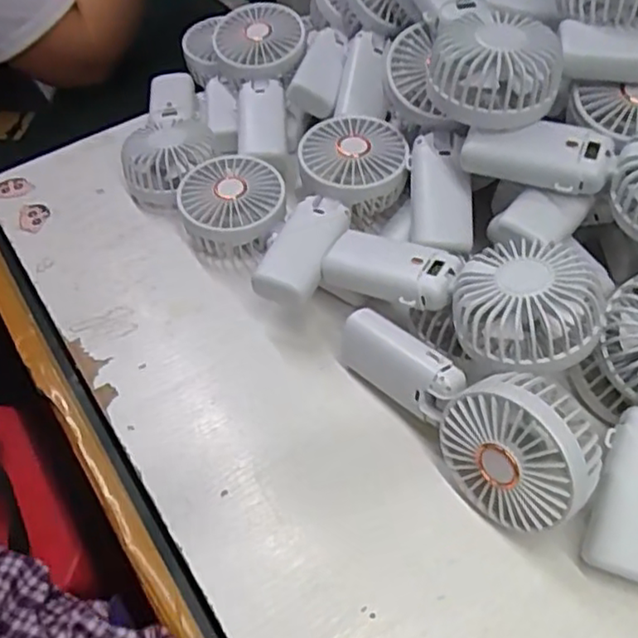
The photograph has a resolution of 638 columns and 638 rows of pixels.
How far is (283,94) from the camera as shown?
617 mm

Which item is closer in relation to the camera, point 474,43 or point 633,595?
point 633,595

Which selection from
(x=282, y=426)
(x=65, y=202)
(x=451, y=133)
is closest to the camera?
(x=282, y=426)

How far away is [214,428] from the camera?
1.491 ft

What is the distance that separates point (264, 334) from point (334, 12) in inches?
13.41

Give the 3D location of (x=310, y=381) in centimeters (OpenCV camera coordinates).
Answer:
(-0.6, 4.5, 47.6)

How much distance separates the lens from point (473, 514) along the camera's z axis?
402 mm

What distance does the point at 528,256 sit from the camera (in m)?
0.404

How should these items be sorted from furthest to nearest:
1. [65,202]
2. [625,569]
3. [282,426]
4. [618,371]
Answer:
1. [65,202]
2. [282,426]
3. [618,371]
4. [625,569]

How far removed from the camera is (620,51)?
1.495 feet

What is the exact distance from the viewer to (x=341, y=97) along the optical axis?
587 mm

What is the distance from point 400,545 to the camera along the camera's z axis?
0.395 metres

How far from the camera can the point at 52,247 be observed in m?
0.572

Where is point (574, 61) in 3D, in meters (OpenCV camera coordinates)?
(0.180, -0.182, 0.467)

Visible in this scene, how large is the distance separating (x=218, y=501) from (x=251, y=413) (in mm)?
69

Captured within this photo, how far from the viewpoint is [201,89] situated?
708mm

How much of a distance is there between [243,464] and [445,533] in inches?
5.33

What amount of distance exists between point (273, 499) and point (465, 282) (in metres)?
0.182

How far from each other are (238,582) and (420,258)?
23.1 cm

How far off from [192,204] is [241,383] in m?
0.162

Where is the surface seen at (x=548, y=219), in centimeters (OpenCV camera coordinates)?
(15.7, -6.8, 45.2)

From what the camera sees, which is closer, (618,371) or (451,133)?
(618,371)

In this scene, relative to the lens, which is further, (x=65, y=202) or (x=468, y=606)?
(x=65, y=202)
